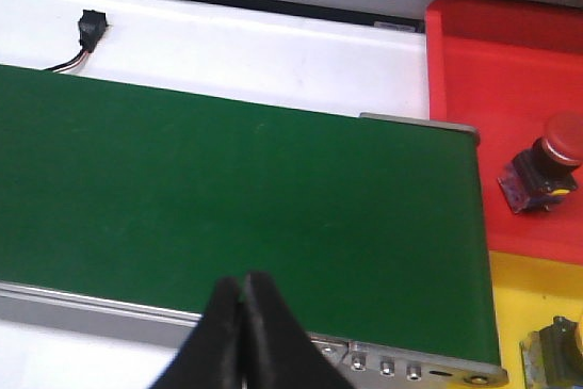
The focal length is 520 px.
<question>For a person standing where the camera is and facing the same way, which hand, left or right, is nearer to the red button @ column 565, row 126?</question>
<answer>Right</answer>
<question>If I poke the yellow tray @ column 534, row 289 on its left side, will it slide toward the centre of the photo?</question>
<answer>No</answer>
